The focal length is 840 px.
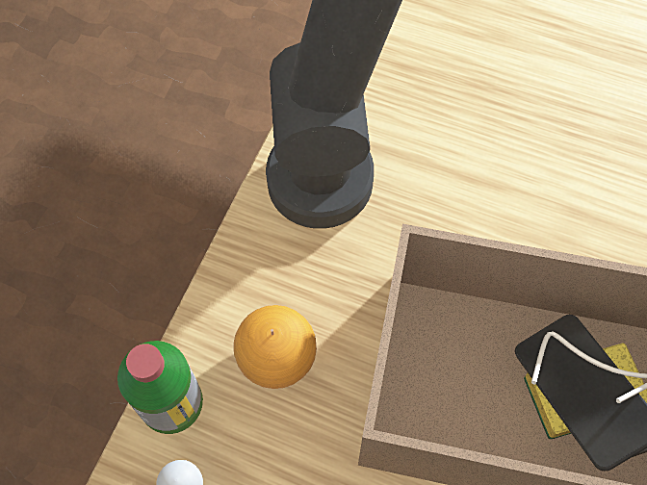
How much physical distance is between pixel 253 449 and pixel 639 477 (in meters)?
0.361

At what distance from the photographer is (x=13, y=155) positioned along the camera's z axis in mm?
1691

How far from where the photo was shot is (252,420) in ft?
2.680

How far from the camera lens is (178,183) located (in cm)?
166.0

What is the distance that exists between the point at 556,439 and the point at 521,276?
15.8 centimetres

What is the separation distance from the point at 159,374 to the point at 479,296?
343 mm

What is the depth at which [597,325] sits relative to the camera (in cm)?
85.4

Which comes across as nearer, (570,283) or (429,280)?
(570,283)

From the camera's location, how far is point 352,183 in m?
0.890

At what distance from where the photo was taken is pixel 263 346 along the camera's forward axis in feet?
2.538

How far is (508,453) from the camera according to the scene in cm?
79.9

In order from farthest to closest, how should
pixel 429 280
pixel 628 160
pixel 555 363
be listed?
1. pixel 628 160
2. pixel 429 280
3. pixel 555 363

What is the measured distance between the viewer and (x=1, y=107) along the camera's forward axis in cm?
174.2

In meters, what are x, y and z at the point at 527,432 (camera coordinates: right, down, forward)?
(0.194, 0.181, 0.808)

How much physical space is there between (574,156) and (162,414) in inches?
20.80

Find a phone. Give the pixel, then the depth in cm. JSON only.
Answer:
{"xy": [590, 395], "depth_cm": 76.8}

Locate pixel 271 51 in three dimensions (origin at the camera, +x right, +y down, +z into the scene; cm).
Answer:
(-11.2, -40.9, 179.8)

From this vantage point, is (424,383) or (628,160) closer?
(424,383)

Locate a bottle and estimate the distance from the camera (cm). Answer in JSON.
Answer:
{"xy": [160, 387], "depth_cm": 71.8}
